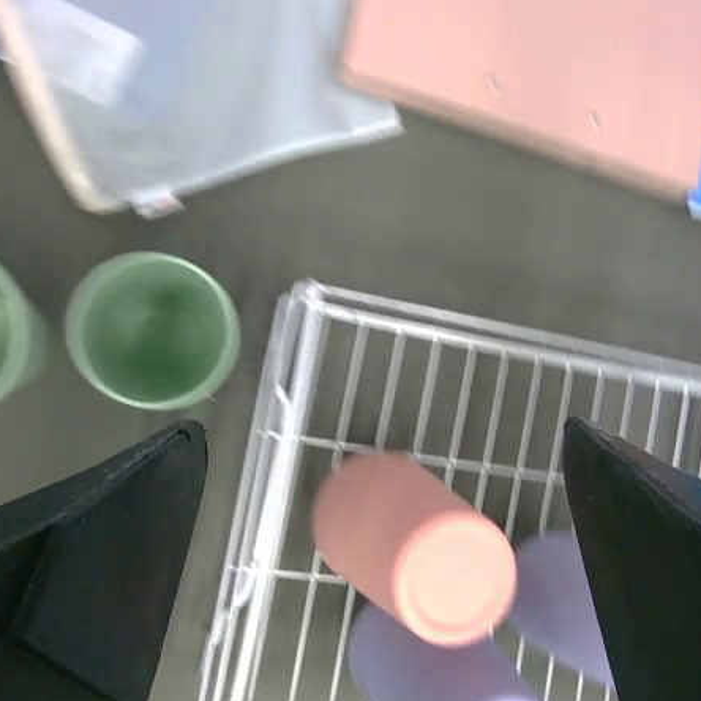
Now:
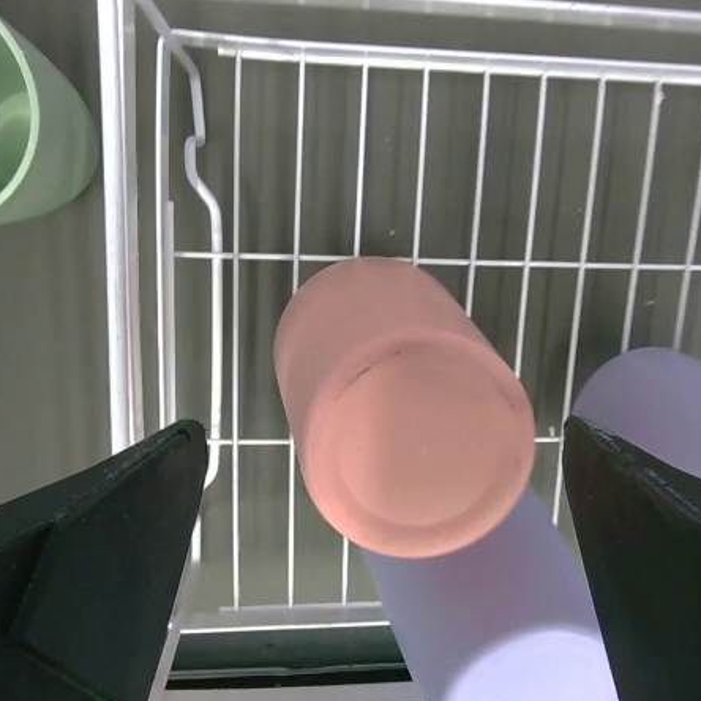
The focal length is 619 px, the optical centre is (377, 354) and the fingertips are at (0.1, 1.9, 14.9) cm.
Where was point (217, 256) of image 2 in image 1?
[286, 436]
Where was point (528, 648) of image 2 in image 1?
out of view
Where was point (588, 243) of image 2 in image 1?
[522, 455]
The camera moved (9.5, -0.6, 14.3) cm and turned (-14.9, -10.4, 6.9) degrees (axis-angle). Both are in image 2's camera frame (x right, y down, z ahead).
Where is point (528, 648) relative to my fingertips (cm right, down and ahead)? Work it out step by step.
Same point in image 1: out of view, so can't triangulate
Estimated depth: about 16.8 cm
Right of the camera = (x - centre x) * depth / focal length = (528 - 377) * 16.8 / 619 = 4.1 cm
Down from the camera = (y - centre y) * depth / focal length = (648 - 354) * 16.8 / 619 = 8.0 cm
Offset = (right, down, depth) - fingertips = (4.1, 8.0, 16.8) - (0.1, 1.9, 14.9) = (4.0, 6.1, 1.9) cm
Is that point where the fingertips would close? no
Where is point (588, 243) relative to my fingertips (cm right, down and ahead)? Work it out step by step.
Same point in image 1: (522, 455)
Lens distortion: small
Corrected for the turn = (522, 455) rotated by (14.9, 10.4, -6.9) degrees = (649, 268)
Shift in x = 649 - 588 = 61 px
Pixels from centre = 649 - 377 = 272 px
Depth = (focal length * move right - pixels from centre * move ahead) / shift = (619 * 9.5 - 272 * 14.3) / 61 = (5880.5 - 3889.6) / 61 = 1990.9 / 61 = 32.6 cm
Right of the camera = (x - centre x) * depth / focal length = (588 - 377) * 32.6 / 619 = 11.1 cm
Down from the camera = (y - centre y) * depth / focal length = (243 - 354) * 32.6 / 619 = -5.8 cm
Offset = (right, down, depth) - fingertips = (11.1, -5.8, 32.6) - (0.1, 1.9, 14.9) = (11.0, -7.7, 17.7) cm
Is that point where the fingertips would close? no
